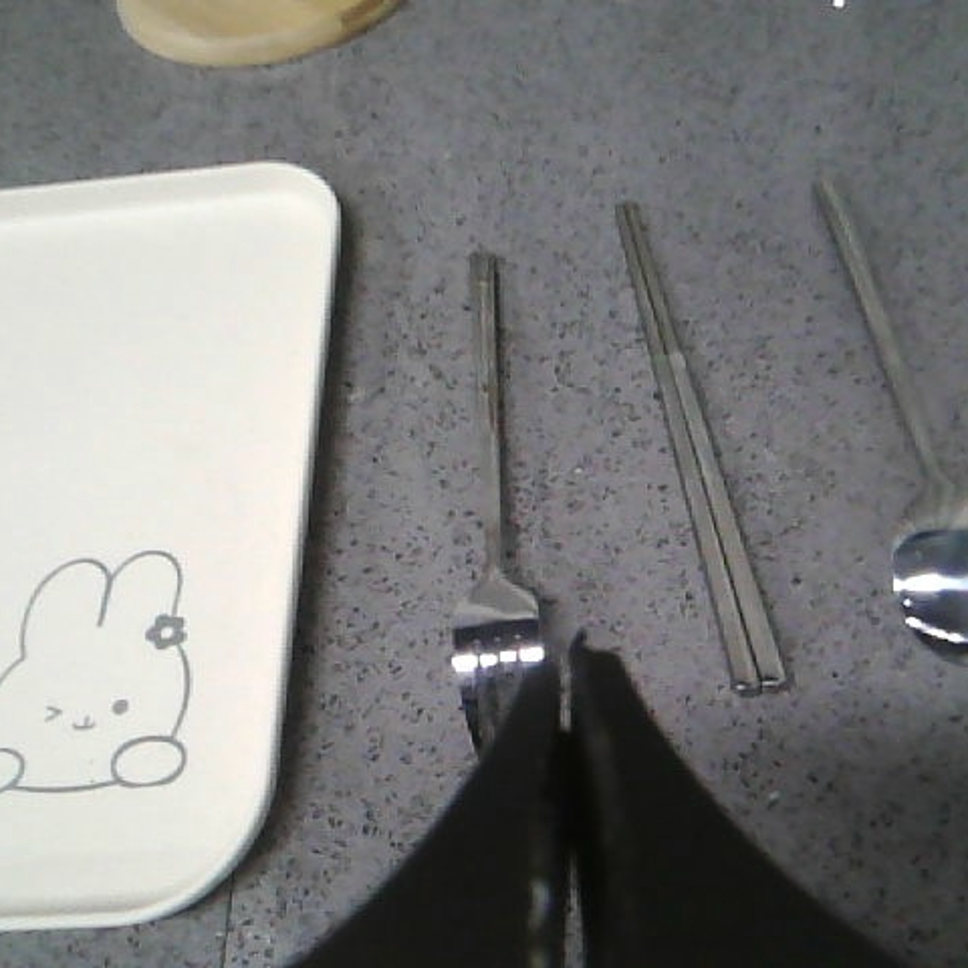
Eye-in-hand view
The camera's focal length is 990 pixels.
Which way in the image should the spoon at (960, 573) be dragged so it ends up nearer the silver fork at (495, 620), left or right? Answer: Left
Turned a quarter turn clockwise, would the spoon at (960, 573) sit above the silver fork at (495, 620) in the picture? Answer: No
